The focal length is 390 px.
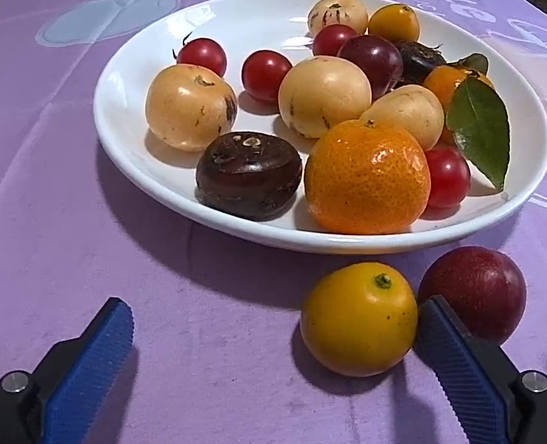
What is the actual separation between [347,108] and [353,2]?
13.5cm

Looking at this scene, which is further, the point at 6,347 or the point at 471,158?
the point at 471,158

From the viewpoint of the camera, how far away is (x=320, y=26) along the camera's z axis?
0.246m

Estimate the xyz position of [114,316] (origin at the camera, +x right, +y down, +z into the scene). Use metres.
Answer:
(-0.044, 0.027, 0.101)

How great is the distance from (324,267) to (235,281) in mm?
36

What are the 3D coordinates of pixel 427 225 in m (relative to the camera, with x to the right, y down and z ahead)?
(0.064, 0.002, 0.155)

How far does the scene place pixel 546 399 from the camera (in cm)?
6.1

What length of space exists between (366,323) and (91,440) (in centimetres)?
10.1

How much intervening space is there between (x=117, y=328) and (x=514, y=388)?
0.338 ft

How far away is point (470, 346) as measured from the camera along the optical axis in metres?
0.084

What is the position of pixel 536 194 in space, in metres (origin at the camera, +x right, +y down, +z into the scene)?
(0.150, -0.013, 0.186)

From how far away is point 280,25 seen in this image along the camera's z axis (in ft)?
0.898

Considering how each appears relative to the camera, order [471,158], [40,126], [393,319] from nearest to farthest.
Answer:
1. [393,319]
2. [471,158]
3. [40,126]

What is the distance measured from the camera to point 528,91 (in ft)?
0.629

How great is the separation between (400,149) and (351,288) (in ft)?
0.170

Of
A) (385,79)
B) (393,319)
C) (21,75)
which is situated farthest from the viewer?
(21,75)

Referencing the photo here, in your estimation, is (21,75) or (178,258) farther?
(21,75)

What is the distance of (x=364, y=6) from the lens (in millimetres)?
251

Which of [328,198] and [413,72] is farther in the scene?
[413,72]

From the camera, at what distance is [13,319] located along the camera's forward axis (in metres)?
0.136

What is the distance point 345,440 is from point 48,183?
0.188 m

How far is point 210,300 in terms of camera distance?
0.149 meters

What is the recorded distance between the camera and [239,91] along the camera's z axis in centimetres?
22.7
